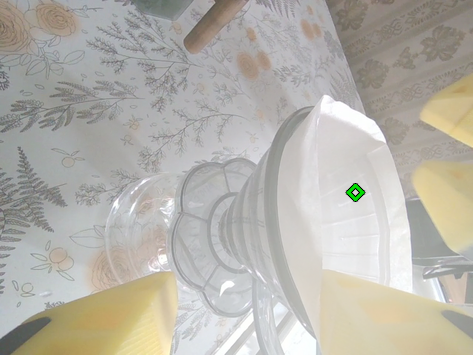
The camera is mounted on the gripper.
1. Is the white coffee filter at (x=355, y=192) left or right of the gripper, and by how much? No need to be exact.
right: 0.06 metres
